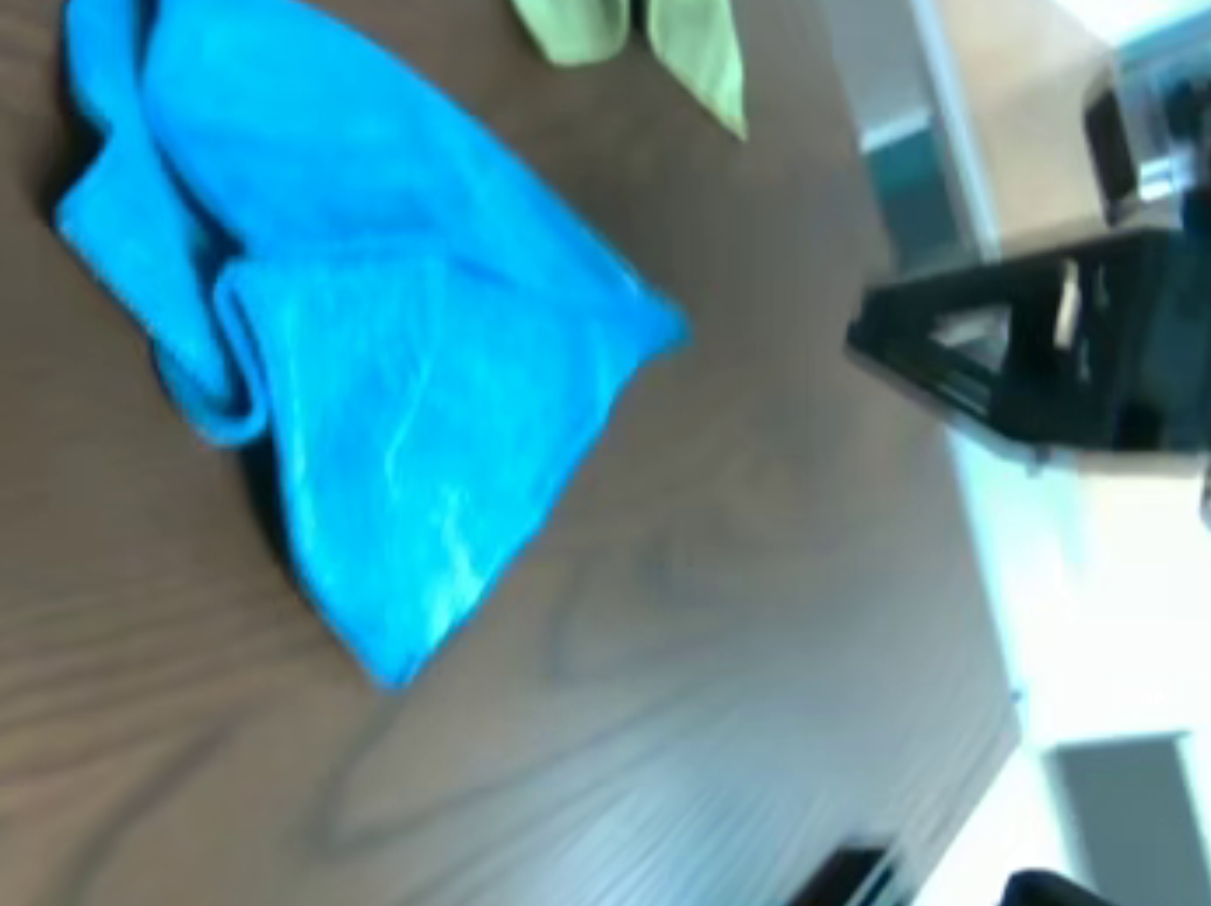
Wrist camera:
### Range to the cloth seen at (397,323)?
~38.3 cm.

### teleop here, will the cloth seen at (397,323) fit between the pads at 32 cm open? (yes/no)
Yes.

